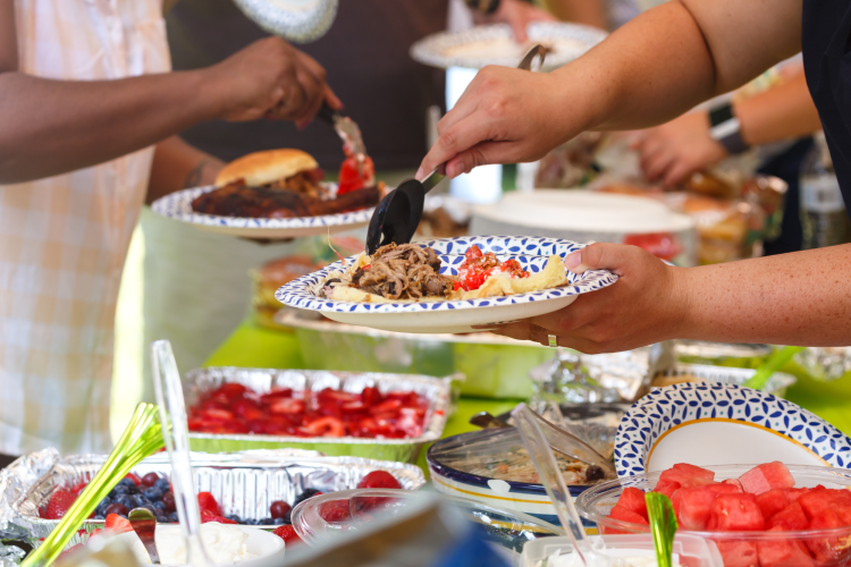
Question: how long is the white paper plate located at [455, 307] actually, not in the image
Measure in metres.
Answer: Approximately 0.217 m

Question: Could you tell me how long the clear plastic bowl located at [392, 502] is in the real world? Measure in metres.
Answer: Approximately 0.182 m

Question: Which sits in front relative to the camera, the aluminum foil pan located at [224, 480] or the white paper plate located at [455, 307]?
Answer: The white paper plate

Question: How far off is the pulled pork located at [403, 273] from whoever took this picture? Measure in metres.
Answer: Approximately 0.819 m

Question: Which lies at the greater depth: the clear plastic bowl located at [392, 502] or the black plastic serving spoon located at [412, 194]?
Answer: The black plastic serving spoon

